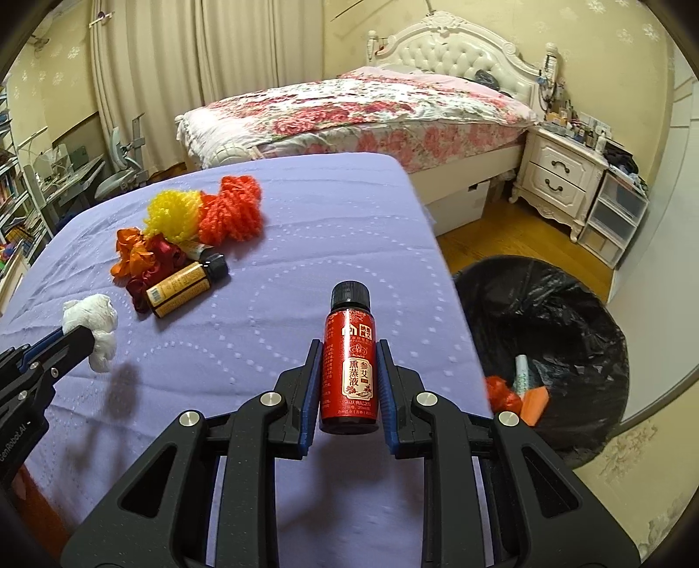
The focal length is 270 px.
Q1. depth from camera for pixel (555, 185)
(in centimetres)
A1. Around 116.5 centimetres.

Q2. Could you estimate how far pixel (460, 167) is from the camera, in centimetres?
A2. Around 99.2 centimetres.

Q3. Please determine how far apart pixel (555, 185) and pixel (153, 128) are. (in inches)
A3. Around 128.7 inches.

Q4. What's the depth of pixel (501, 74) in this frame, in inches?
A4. Around 50.0 inches.

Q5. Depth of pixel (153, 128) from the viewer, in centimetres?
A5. Around 173.6 centimetres.

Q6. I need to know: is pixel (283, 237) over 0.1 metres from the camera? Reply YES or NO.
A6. YES.

